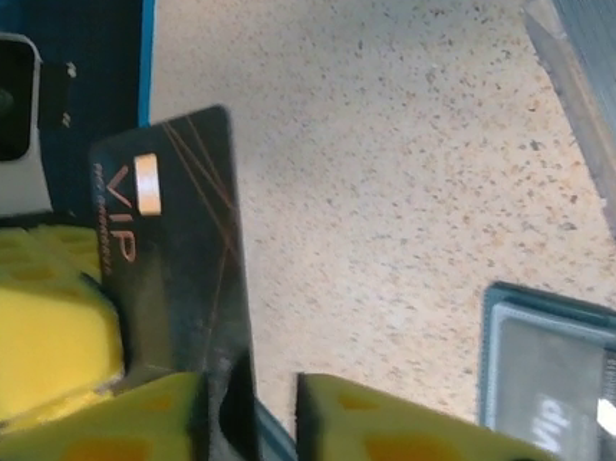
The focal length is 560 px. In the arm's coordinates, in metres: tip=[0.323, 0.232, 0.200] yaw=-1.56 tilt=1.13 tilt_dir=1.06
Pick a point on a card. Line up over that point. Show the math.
Card: pixel (178, 229)
Spot straight below the gripper: (253, 399)
Offset right in the picture ≈ -0.012 m
Offset up in the picture ≈ 0.028 m
Picture right, in the arm's axes = (cos(yaw), sin(yaw)) = (cos(-1.56), sin(-1.56)) = (0.011, -1.000)
Picture up, in the arm's axes = (-sin(yaw), cos(yaw)) = (1.000, 0.011)
Move = offset right × picture right + offset up × picture up = -0.012 × (0.011, -1.000) + 0.028 × (1.000, 0.011) = (0.028, 0.012) m
Goal = tip + move = (0.323, 0.232) + (0.028, 0.012) = (0.351, 0.244) m
Distance to move = √(0.028² + 0.012²) = 0.030 m
Already lined up (within 0.02 m)? 0.030 ≥ 0.02, so no
